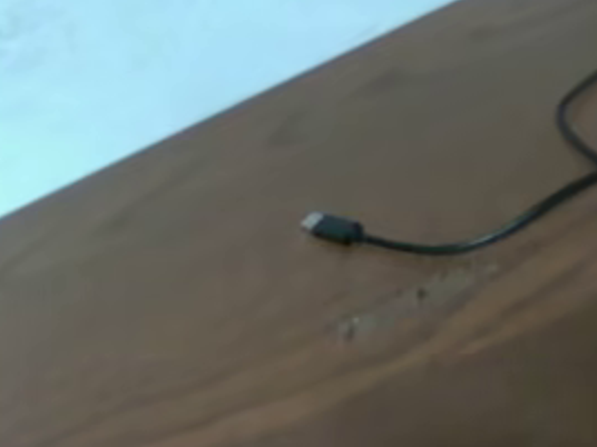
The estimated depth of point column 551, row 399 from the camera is 280 mm.
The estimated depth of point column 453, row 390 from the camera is 302 mm.
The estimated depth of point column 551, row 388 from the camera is 283 mm.
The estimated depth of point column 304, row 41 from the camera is 579 mm.
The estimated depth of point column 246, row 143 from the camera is 546 mm.
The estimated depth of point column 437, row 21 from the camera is 574 mm.
